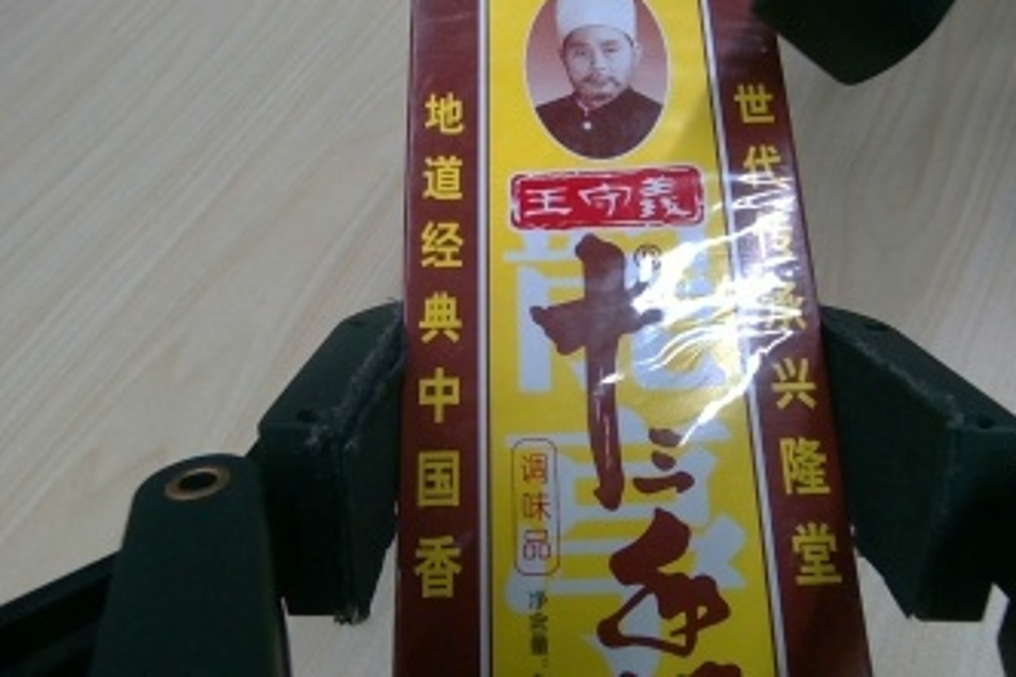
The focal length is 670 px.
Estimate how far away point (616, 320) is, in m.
0.082
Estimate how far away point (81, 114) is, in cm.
28.7
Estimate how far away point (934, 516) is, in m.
0.066
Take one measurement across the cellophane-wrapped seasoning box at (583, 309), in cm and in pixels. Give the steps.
Physical size ≈ 5.1 cm
Edge pixels: (405, 309), (815, 309)
Size in the image = 815 - 405 = 410 px
